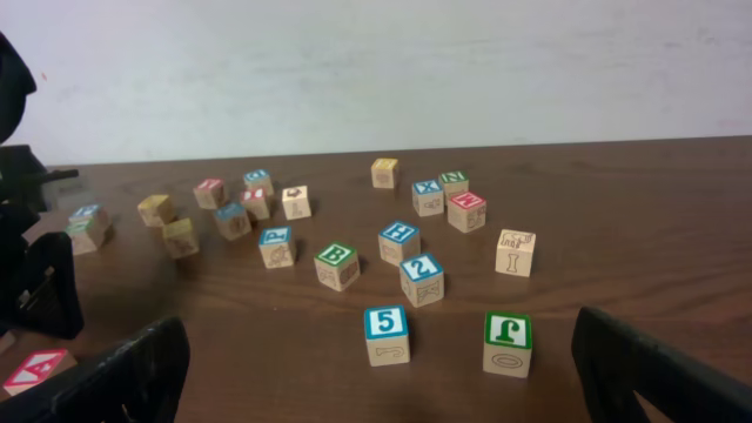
If columns are counted from the image's left edge, is the small cube at (515,246)'s column number minus the blue-edged cube at (401,234)'s positive or negative?
positive

If you stood facing the lens, would the blue-edged cube at (401,234) be on your right compared to the small cube at (515,246)?
yes

For the block at (508,346) and the blue-edged cube at (401,234) to be equally far from the camera by moving only the blue-edged cube at (401,234), should the blue-edged cube at (401,234) go toward the camera or away from the camera?
toward the camera

To move the block at (508,346) to the centre of the picture, should it be slid left or right?
left

If you read the photo like a line of Hebrew text, does the block at (508,346) come after or before the middle?
before

